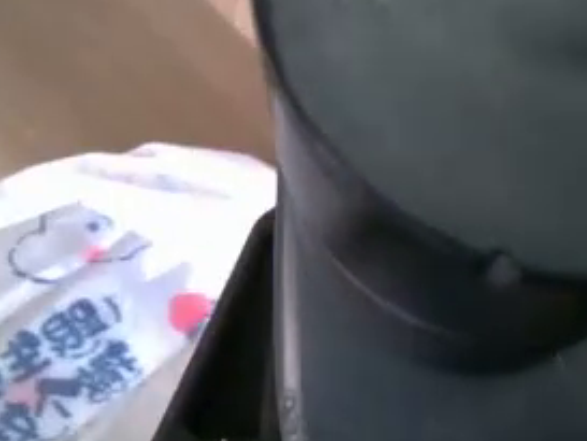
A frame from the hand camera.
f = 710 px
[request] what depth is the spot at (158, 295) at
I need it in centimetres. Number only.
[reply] 40.6
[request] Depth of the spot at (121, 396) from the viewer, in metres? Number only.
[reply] 0.388
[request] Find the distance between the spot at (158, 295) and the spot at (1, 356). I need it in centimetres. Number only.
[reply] 8.6
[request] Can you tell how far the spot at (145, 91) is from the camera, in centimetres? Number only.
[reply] 47.9
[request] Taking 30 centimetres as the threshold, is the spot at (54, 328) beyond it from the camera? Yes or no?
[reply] Yes.
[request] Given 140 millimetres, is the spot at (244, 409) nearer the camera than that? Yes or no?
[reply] Yes.
